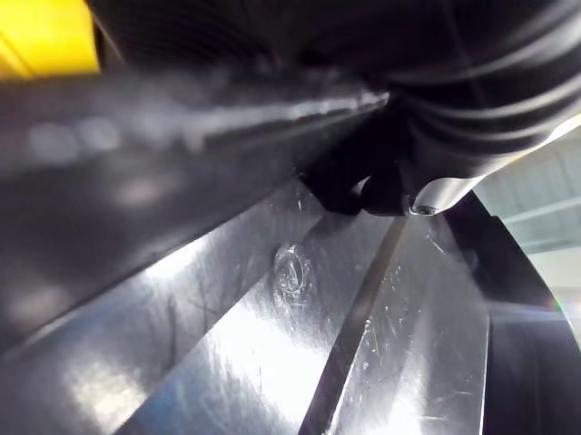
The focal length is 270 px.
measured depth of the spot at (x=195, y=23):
10.6 cm
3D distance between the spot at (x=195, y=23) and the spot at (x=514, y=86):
11.7 cm
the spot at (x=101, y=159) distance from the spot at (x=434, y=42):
9.5 cm
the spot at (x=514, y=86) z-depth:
9.0 cm
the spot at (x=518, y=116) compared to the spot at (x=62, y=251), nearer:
the spot at (x=62, y=251)
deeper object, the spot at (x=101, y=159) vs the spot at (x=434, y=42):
the spot at (x=434, y=42)
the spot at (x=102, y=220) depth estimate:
7.8 cm
